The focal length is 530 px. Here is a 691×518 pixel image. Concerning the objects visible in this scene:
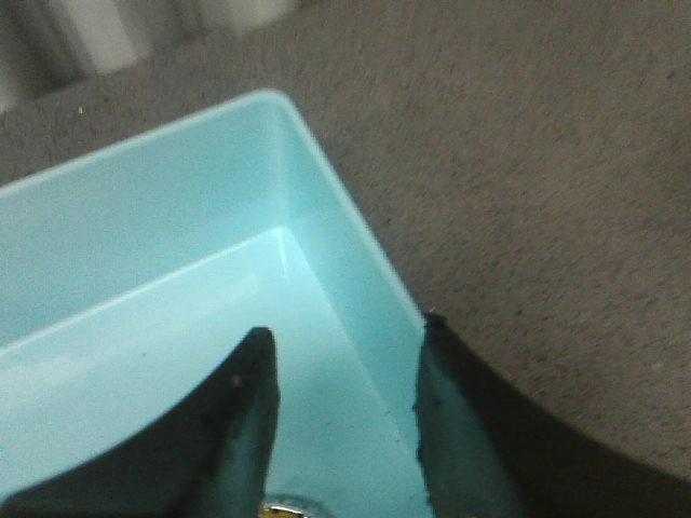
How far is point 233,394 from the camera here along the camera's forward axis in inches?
3.23

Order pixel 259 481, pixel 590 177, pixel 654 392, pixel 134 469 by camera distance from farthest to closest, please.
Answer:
1. pixel 590 177
2. pixel 654 392
3. pixel 259 481
4. pixel 134 469

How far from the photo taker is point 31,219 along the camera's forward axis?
22.6 cm

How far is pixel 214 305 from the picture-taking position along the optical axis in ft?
1.001

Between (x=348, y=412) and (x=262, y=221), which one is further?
(x=262, y=221)

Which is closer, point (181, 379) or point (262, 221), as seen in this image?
point (181, 379)

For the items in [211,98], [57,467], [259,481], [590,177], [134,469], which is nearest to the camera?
[134,469]

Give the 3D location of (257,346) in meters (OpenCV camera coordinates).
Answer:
(-0.017, 0.021, 0.101)

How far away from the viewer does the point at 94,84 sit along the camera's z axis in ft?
1.316

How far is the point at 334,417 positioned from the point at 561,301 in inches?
5.97

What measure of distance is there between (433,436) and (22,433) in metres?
0.255

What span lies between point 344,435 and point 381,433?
0.019 meters

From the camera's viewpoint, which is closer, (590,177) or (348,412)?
(348,412)

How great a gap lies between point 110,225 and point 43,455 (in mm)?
121

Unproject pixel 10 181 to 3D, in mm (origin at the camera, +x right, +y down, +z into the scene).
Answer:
(-222, -37, 355)

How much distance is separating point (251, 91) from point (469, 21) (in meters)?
0.193

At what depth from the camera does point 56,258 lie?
0.250m

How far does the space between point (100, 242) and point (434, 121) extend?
0.795ft

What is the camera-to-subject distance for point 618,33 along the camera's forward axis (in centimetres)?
44.3

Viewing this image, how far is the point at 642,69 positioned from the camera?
0.422 metres

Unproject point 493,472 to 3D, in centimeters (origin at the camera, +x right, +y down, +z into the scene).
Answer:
(1.8, 2.8, 6.4)

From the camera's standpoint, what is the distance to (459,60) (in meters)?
0.423

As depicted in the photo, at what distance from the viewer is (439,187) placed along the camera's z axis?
14.22 inches
